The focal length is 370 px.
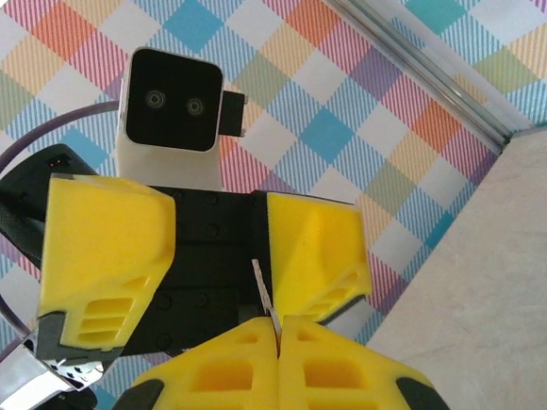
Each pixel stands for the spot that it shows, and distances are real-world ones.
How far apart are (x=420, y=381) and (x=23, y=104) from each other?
0.825m

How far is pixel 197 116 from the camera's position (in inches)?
6.77

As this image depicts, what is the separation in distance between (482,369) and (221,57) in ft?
2.223

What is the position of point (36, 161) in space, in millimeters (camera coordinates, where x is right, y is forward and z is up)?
(-130, 200, 24)

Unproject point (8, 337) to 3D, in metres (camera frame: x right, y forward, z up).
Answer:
(-0.484, 0.671, -0.242)

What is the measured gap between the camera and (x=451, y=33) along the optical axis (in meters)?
0.677

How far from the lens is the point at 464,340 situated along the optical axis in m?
0.497

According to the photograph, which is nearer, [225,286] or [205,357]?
[205,357]

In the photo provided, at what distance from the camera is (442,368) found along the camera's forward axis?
498 mm

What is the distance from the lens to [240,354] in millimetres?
73

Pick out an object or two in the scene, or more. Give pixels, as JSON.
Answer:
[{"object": "key", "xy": [264, 295]}]

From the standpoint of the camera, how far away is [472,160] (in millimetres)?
811

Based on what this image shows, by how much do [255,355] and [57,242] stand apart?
5.2 cm

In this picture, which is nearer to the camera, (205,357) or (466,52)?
(205,357)

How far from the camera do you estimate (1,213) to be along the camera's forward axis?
0.664ft

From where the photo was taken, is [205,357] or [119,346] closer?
[205,357]

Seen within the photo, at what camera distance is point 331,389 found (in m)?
0.061

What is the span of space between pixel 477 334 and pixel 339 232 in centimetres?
47.2
